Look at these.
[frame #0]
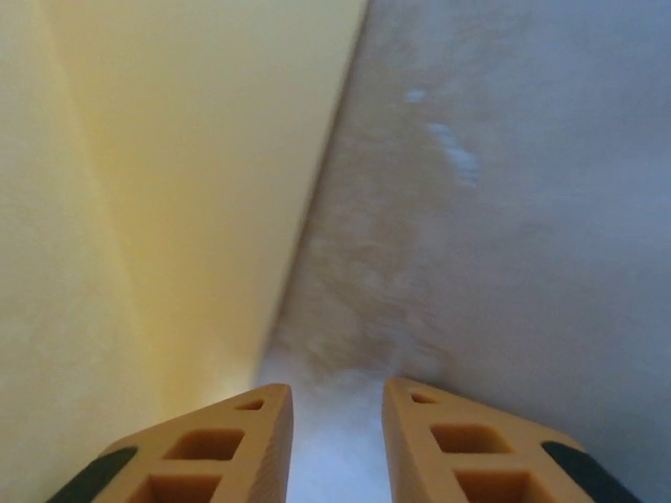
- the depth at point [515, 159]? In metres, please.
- Approx. 0.065 m.
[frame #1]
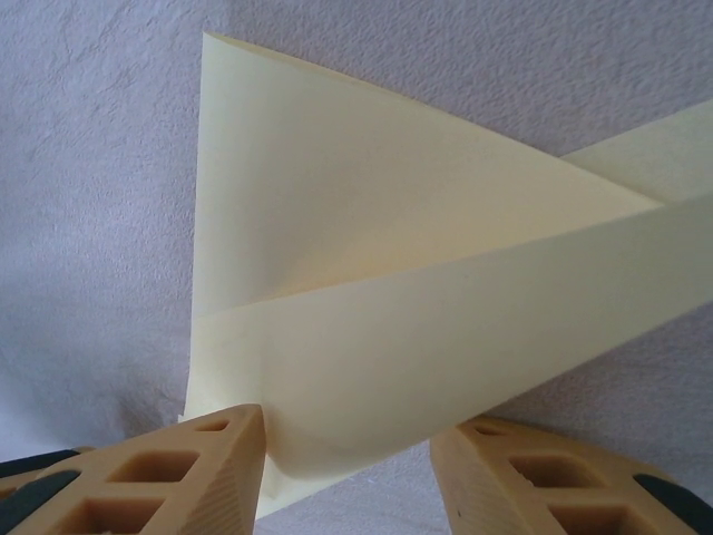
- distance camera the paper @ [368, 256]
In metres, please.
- Approx. 0.074 m.
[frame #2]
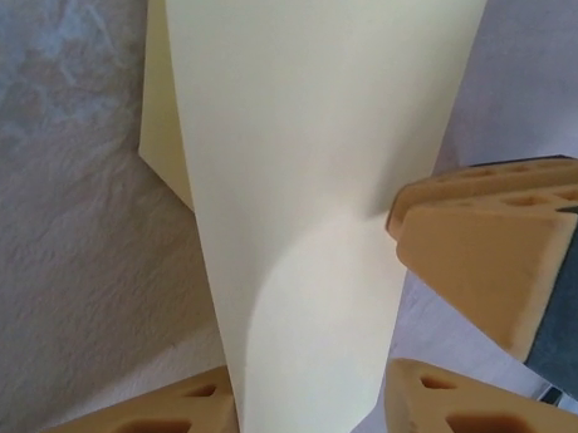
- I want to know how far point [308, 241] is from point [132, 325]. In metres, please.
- Approx. 0.045 m.
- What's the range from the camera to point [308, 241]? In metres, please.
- Approx. 0.119 m.
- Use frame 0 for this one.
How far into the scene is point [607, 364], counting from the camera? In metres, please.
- Approx. 0.065 m.
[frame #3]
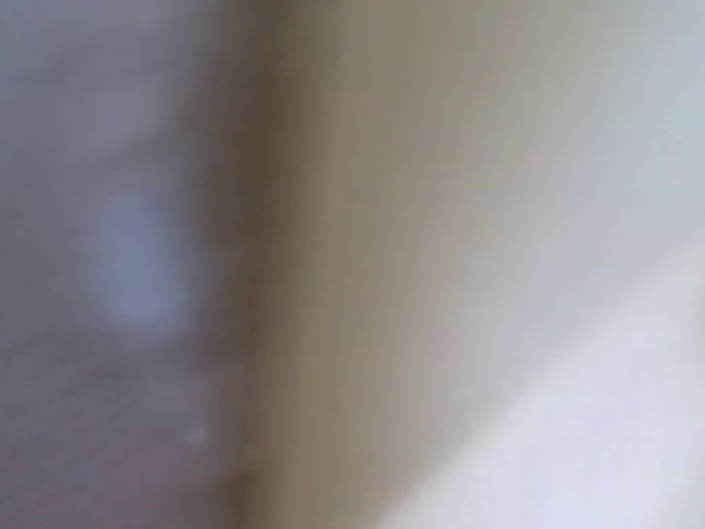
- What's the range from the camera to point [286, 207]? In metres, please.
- Approx. 0.069 m.
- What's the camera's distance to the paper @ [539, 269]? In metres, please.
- Approx. 0.090 m.
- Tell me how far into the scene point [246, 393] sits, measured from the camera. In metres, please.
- Approx. 0.071 m.
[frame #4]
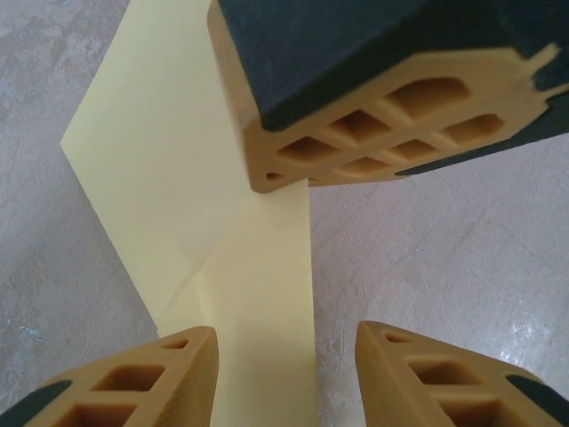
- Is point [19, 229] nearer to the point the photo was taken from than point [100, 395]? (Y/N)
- N.
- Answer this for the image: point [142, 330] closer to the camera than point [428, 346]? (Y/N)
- N.
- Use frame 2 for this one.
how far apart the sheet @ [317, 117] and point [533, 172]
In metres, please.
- Approx. 0.075 m.
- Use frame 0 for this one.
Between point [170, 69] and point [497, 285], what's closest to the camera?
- Point [497, 285].
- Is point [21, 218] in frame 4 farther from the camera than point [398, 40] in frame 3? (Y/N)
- Y.
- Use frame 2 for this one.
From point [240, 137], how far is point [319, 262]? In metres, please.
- Approx. 0.045 m.
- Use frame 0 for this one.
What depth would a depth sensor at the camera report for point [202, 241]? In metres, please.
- Approx. 0.114 m.
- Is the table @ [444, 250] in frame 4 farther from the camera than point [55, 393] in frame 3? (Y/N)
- Y.
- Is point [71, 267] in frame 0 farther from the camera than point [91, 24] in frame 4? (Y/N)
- N.
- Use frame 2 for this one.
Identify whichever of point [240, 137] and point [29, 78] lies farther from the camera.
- Point [240, 137].
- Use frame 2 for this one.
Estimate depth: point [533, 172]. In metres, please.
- Approx. 0.140 m.
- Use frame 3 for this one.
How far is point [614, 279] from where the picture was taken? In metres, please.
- Approx. 0.099 m.
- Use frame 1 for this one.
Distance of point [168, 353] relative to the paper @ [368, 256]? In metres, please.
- Approx. 0.072 m.
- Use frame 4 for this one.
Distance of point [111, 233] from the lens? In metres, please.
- Approx. 0.163 m.
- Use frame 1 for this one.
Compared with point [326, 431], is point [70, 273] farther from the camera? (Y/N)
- Y.
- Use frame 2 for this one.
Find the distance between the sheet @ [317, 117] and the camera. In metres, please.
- Approx. 0.105 m.
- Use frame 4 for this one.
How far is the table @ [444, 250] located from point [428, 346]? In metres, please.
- Approx. 0.088 m.
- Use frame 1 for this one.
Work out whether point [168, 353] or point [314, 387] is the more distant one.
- Point [168, 353].
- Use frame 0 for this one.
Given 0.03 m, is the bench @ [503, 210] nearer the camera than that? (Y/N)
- N.
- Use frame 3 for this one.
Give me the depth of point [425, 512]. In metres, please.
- Approx. 0.090 m.
